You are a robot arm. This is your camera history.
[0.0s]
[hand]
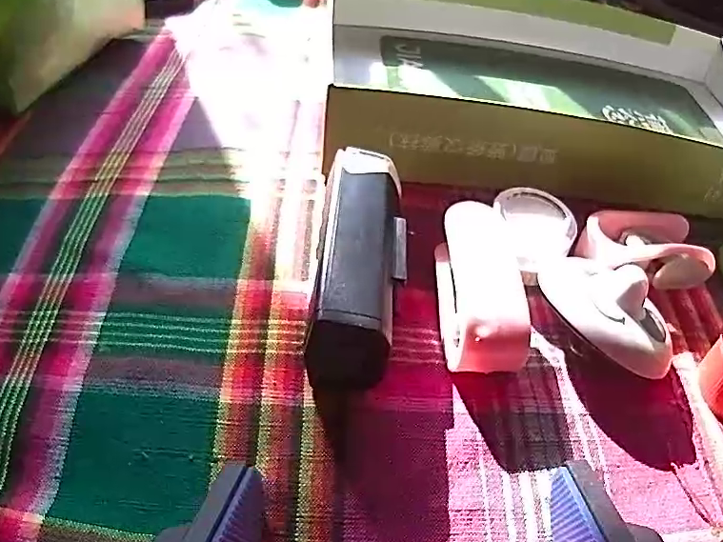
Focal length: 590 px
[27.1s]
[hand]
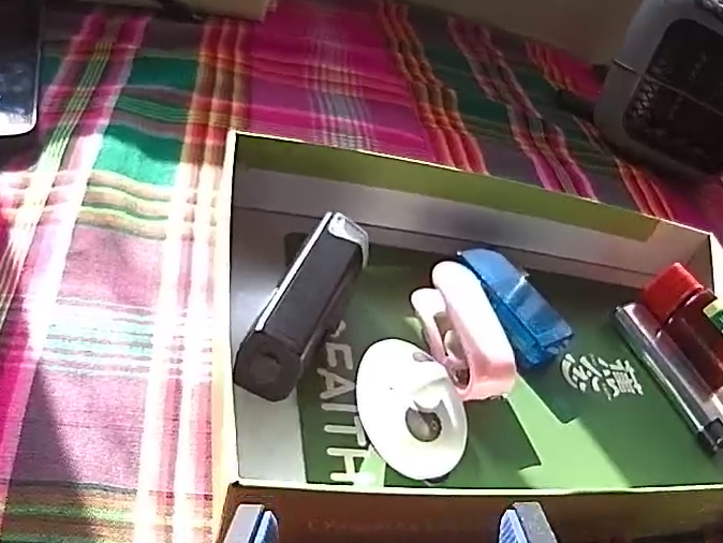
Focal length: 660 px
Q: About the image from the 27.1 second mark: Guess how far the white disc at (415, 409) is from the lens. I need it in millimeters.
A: 189 millimeters
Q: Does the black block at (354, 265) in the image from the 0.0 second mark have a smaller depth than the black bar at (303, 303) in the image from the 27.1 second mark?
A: Yep
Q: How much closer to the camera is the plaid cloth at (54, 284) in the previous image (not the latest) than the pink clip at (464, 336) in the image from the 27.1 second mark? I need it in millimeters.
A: 63 millimeters
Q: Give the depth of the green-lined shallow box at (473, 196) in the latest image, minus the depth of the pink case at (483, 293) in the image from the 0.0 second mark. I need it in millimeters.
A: 128 millimeters
